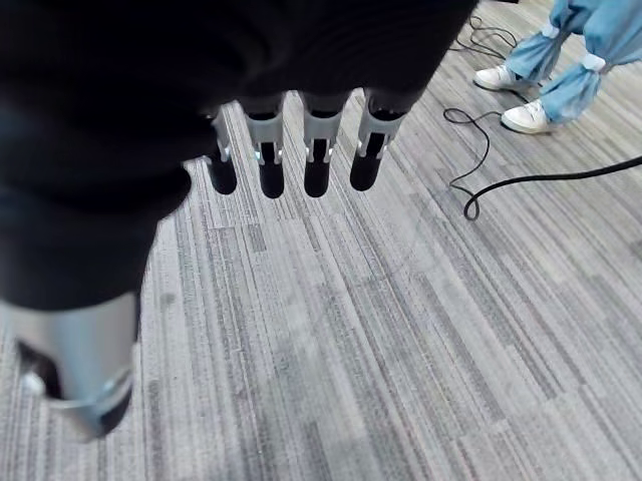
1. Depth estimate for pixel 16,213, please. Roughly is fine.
roughly 0.06m
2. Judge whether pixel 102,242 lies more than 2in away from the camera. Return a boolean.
true
